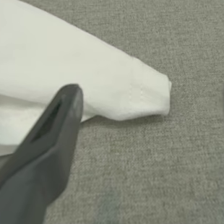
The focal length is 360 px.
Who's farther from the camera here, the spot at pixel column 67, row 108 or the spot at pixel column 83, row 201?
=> the spot at pixel column 83, row 201
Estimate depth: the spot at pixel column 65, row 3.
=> 23.6 centimetres
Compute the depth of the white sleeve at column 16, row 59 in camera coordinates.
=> 16.5 centimetres
